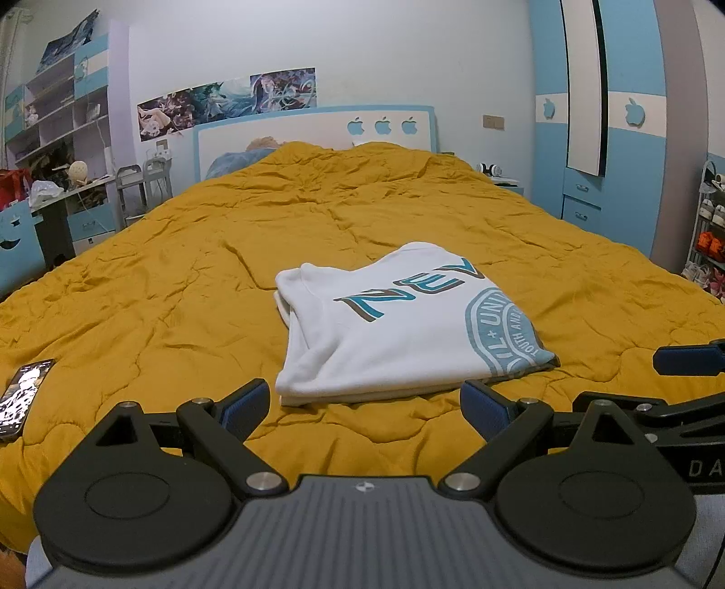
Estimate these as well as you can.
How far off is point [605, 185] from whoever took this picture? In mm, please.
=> It's about 1360 mm away.
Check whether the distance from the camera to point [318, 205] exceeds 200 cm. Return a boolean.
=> False
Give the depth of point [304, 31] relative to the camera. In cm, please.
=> That's 155.5 cm.
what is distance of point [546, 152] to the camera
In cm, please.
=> It's 186.0 cm away.
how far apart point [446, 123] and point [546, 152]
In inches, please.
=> They're about 28.1 in apart.
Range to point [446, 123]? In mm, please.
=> Estimated at 1911 mm.
